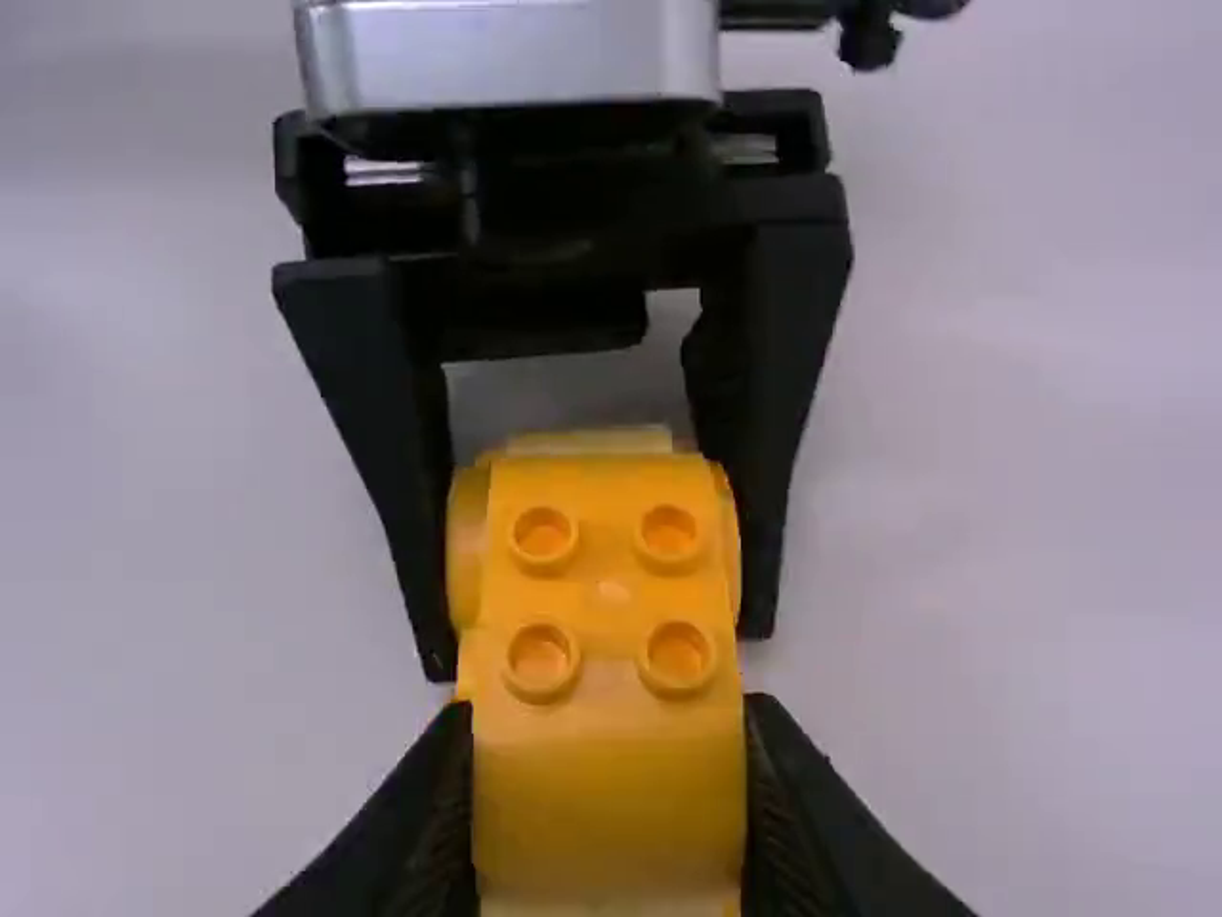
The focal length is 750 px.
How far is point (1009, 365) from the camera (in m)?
0.207
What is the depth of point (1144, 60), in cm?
29.9
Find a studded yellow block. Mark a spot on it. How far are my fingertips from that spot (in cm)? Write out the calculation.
Where the fingertips would meet: pixel (618, 742), depth ≈ 9.5 cm
Studded yellow block: pixel (592, 539), depth ≈ 9.7 cm
Ahead = object depth - fingertip depth = 9.7 - 9.5 = 0.2 cm
Right of the fingertips ≈ -0.3 cm
Down from the fingertips ≈ -2.5 cm
Straight-line distance = sqrt(ahead^2 + right^2 + down^2) = sqrt(0.2^2 + (-0.3)^2 + (-2.5)^2) = 2.5 cm
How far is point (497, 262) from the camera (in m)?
0.127
